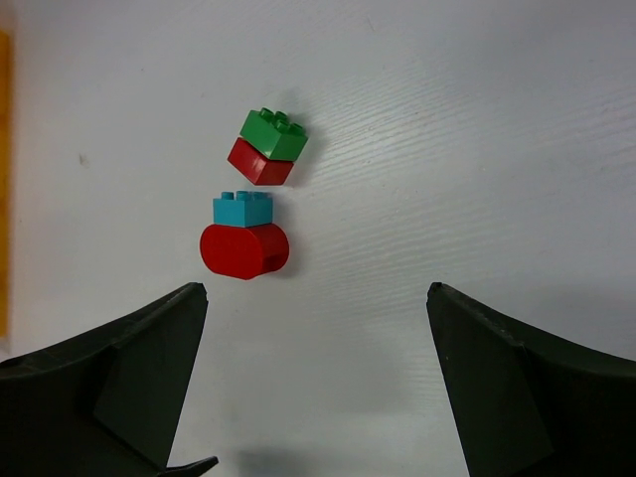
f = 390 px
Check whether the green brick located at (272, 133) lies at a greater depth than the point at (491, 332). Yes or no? yes
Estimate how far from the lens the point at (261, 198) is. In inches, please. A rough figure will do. about 12 inches
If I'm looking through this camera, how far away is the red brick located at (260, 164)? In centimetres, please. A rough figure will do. about 26 centimetres
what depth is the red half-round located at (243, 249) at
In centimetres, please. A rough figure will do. about 28 centimetres
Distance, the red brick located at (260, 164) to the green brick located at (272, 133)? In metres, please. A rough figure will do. about 0.02 metres
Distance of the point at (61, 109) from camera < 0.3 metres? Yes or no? no
